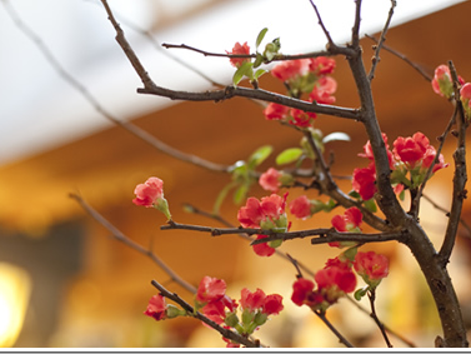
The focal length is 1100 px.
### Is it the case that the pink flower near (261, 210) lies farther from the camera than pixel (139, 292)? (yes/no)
no

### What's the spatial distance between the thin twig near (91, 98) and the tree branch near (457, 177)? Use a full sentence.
As the crow flies, the thin twig near (91, 98) to the tree branch near (457, 177) is 43.4 cm.

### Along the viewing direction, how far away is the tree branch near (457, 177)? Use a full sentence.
Measured from the camera, the tree branch near (457, 177) is 76.4 cm away.

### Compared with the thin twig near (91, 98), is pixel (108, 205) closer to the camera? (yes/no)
no

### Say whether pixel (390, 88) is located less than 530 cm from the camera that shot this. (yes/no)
yes

